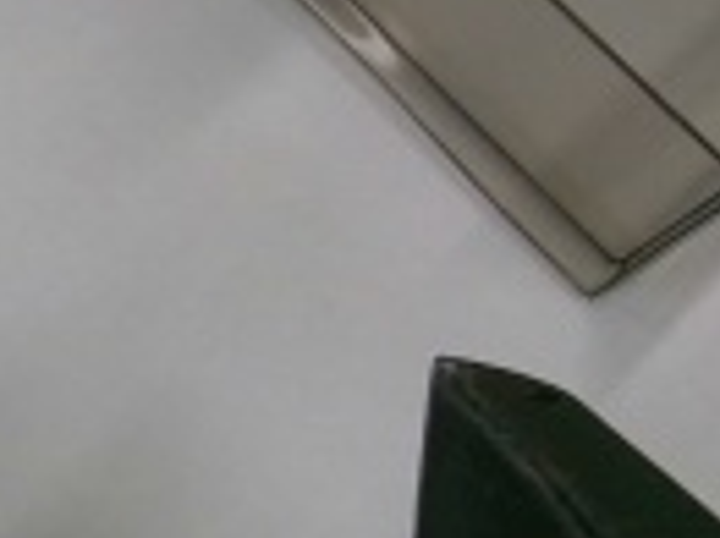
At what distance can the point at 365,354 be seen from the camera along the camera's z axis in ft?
0.552

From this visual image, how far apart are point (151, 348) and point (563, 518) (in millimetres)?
86

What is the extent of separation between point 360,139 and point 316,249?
2.0 cm

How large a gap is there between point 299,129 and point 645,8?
0.205 feet

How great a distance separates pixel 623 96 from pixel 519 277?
0.037 m

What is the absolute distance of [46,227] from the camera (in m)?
0.161

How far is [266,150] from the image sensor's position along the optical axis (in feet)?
0.579

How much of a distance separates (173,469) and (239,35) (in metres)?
0.068

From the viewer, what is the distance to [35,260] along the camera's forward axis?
0.519 feet

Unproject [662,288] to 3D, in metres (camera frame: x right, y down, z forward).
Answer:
(0.041, 0.003, 0.188)

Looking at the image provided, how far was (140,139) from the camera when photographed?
0.561 feet

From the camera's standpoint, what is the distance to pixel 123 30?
0.583 ft

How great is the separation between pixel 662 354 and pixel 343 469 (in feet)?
0.167

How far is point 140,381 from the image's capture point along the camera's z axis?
0.512 ft

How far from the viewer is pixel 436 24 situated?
19.5 centimetres

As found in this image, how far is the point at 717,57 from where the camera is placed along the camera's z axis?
209 mm

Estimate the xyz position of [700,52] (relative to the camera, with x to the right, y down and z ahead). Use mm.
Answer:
(50, -33, 208)

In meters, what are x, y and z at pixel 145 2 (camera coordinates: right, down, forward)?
(-0.032, -0.040, 0.181)
